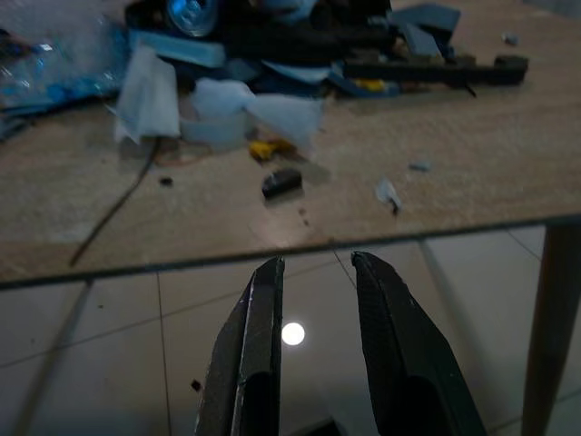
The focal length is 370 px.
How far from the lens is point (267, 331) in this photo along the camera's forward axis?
7.7 cm

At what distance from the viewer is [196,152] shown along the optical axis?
33.9 cm

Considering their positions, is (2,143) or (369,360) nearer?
(369,360)

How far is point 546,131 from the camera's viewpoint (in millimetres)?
296

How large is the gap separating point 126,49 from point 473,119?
1.276 feet

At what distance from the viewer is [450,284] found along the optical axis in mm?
1019

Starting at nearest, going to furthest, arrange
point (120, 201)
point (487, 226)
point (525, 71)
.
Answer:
point (487, 226)
point (120, 201)
point (525, 71)

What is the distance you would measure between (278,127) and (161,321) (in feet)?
2.90

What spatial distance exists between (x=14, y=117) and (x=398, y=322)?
50.7 centimetres

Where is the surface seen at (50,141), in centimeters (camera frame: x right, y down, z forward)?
(-25.6, -8.1, 38.9)

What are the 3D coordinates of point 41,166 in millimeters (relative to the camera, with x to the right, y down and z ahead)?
(-236, -48, 347)

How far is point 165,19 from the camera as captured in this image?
1.331ft

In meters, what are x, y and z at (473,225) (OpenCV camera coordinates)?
(0.115, 0.006, 0.230)

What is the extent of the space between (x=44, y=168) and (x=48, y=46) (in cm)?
20.7

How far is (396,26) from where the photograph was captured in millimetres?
441

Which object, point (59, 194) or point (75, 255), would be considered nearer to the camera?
point (75, 255)

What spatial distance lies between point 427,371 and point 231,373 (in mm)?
36

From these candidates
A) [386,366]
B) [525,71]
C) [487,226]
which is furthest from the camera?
[525,71]

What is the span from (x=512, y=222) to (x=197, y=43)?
35.1 centimetres

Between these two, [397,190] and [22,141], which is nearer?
[397,190]

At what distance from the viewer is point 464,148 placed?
29.1 centimetres

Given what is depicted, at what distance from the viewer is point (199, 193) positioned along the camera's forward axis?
288 millimetres

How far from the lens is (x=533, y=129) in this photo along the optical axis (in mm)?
301
